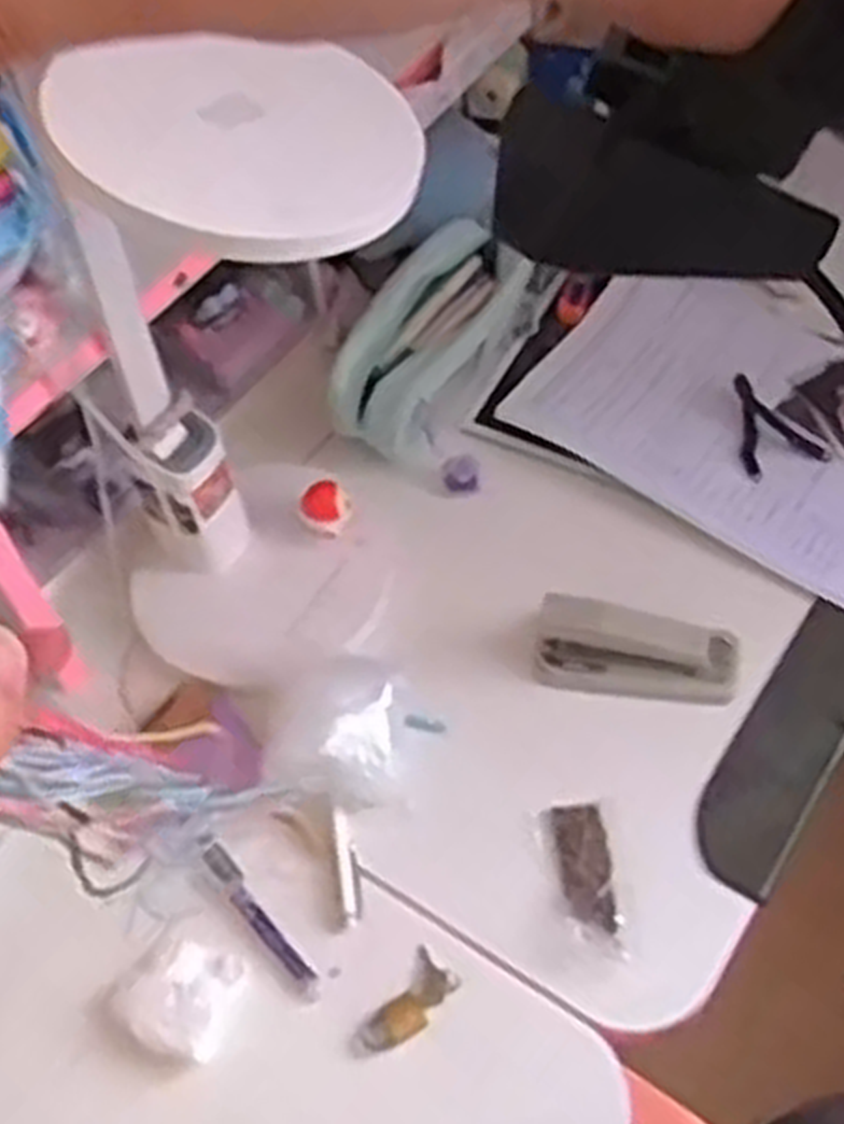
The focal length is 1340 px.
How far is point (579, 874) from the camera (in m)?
0.786
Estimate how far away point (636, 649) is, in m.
0.849
